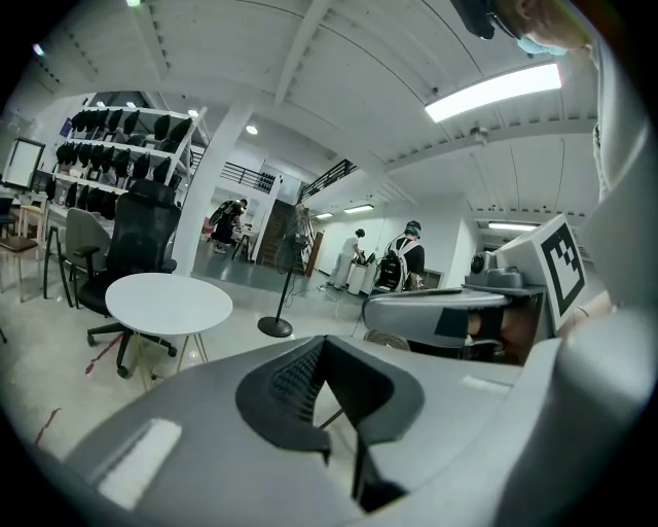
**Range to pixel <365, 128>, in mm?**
Approx. 1784 millimeters

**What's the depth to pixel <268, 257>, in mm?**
Approx. 3834 millimeters

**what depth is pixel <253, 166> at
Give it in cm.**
Approx. 644.8 centimeters

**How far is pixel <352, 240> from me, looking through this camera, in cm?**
Approx. 384.7 centimeters

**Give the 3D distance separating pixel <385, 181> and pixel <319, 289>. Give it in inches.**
Approx. 97.3 inches

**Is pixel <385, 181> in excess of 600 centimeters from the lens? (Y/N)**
N

